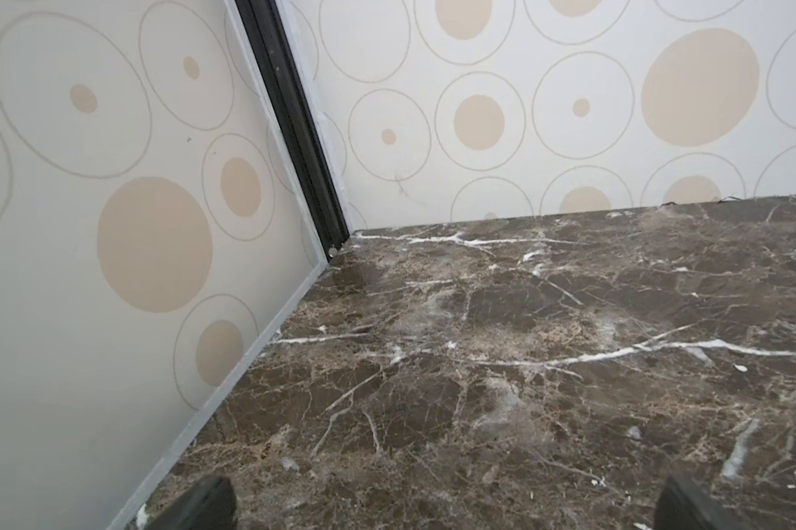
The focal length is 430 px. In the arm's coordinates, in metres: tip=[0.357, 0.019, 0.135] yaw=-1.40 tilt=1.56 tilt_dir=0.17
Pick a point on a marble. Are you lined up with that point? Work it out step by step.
Marble: at (446, 442)
Spot straight below the gripper: below the picture
Offset right in the picture ≈ -0.018 m
Offset up in the picture ≈ 0.124 m
Picture right, in the arm's axes = (cos(yaw), sin(yaw)) = (cos(-1.40), sin(-1.40)) = (0.170, -0.985)
Picture up, in the arm's axes = (-sin(yaw), cos(yaw)) = (0.985, 0.170)
Move = offset right × picture right + offset up × picture up = -0.018 × (0.170, -0.985) + 0.124 × (0.985, 0.170) = (0.119, 0.039) m
New position = tip + move = (0.357, 0.019) + (0.119, 0.039) = (0.476, 0.058) m
Length of the move = √(0.119² + 0.039²) = 0.125 m
Lined up (within 0.02 m)? 0.125 ≥ 0.02, so no
